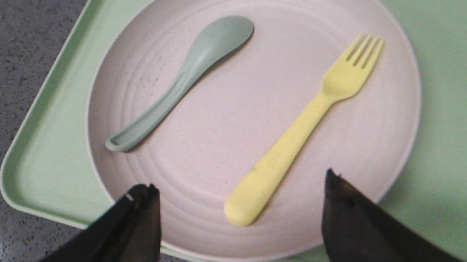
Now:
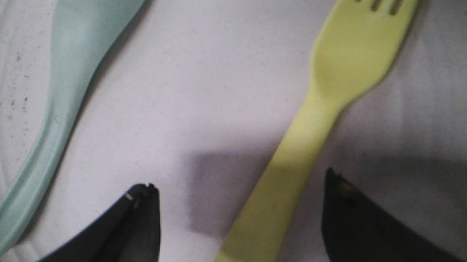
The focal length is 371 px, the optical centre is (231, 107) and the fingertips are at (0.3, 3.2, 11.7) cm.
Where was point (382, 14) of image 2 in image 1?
[357, 68]
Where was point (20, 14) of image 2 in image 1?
[169, 38]
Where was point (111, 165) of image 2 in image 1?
[199, 118]
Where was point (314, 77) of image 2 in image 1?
[322, 88]
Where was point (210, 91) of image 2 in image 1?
[265, 89]
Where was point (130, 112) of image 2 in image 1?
[218, 93]
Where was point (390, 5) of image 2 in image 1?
[361, 64]
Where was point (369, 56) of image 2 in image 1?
[349, 83]
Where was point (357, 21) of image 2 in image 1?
[345, 69]
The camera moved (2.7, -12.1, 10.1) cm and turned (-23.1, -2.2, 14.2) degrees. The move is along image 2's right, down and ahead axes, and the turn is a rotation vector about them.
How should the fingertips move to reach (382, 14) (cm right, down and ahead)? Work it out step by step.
Match in image 1: (357, 68)
Lens distortion: small
Without the rotation = (357, 68) rotated by (23.1, 2.2, -14.2) degrees = (358, -140)
Disparity in y = -140 - 14 = -154 px
Pixels from centre = -140 - 107 = -247 px
Depth = (focal length * move down - pixels from centre * move ahead) / disparity = (371 * (-12.1) - (-247) * 10.1) / (-154) = (-4489.1 - (-2494.7)) / (-154) = -1994.4 / (-154) = 13.0 cm
Right of the camera = (x - centre x) * depth / focal length = (382 - 231) * 13.0 / 371 = 5.3 cm
Down from the camera = (y - centre y) * depth / focal length = (14 - 107) * 13.0 / 371 = -3.3 cm
From the fingertips = (right, down, depth) - fingertips = (5.3, -3.3, 13.0) - (0.3, 3.2, 11.7) = (5.0, -6.5, 1.3) cm
Between the fingers? no
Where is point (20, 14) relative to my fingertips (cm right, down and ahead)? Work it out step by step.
Match in image 1: (169, 38)
Lens distortion: small
Without the rotation = (169, 38) rotated by (23.1, 2.2, -14.2) degrees = (136, -117)
Disparity in y = -117 - 14 = -131 px
Pixels from centre = -117 - 107 = -224 px
Depth = (focal length * move down - pixels from centre * move ahead) / disparity = (371 * (-12.1) - (-224) * 10.1) / (-131) = (-4489.1 - (-2262.4)) / (-131) = -2226.7 / (-131) = 17.0 cm
Right of the camera = (x - centre x) * depth / focal length = (20 - 231) * 17.0 / 371 = -9.7 cm
Down from the camera = (y - centre y) * depth / focal length = (14 - 107) * 17.0 / 371 = -4.3 cm
From the fingertips = (right, down, depth) - fingertips = (-9.7, -4.3, 17.0) - (0.3, 3.2, 11.7) = (-10.0, -7.5, 5.3) cm
Between the fingers? no
